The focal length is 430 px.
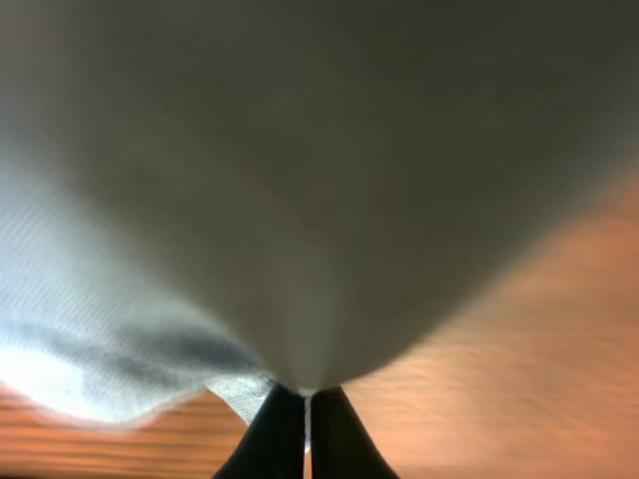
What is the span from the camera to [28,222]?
7.8cm

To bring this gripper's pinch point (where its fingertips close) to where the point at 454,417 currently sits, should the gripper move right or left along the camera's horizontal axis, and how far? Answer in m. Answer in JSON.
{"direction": "right", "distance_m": 0.035}

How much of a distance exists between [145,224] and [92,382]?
0.056 m

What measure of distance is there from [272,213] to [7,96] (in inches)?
1.76

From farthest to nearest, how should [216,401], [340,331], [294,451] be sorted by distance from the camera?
[216,401] > [340,331] > [294,451]

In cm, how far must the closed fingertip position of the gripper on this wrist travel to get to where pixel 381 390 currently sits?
1.7

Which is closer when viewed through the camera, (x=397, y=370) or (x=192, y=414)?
(x=397, y=370)

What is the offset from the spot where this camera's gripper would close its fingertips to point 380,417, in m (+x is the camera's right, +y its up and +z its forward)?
(0.018, -0.008, 0.010)

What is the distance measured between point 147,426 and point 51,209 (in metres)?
0.074

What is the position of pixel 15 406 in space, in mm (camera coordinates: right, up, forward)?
(-88, -48, 121)

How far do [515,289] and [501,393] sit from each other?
1.26 inches

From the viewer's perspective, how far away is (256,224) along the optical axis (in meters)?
0.075

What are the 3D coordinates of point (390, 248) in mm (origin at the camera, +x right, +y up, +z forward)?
(12, -1, 74)

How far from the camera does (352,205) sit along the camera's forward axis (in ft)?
0.233

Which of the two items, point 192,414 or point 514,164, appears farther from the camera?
point 192,414

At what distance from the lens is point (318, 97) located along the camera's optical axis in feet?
0.202

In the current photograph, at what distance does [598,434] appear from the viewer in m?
0.100

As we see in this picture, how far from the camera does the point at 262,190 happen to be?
0.234 feet

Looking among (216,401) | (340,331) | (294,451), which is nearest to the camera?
(294,451)

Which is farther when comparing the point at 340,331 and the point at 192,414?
the point at 192,414

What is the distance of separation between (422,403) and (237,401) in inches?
1.74

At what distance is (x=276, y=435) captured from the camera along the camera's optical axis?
64 millimetres

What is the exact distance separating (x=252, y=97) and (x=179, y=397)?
7.9 cm

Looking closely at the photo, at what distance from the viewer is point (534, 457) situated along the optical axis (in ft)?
0.361

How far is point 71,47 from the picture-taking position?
0.060 m

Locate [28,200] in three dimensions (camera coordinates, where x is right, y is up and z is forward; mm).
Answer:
(-52, 7, 75)

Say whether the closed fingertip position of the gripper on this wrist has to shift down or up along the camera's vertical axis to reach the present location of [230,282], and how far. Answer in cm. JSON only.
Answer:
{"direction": "up", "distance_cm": 2.6}
